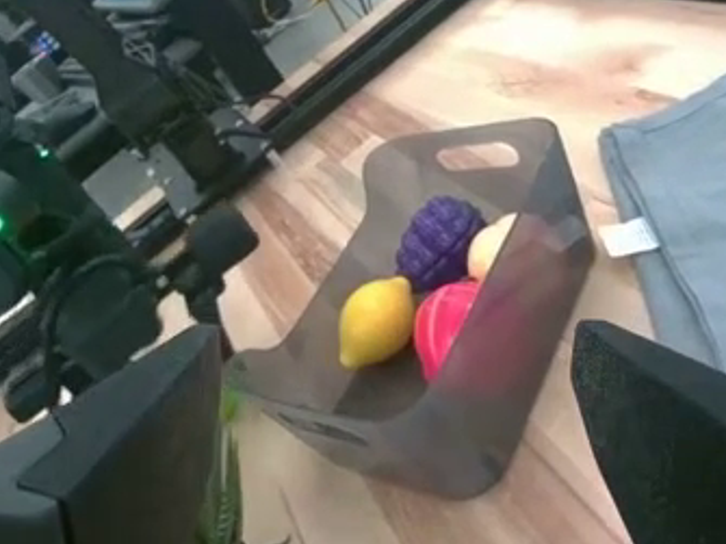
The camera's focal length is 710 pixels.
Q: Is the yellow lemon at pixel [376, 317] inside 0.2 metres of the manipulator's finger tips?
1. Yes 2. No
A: 2. No
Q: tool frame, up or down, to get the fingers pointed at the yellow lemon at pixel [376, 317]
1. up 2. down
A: 2. down
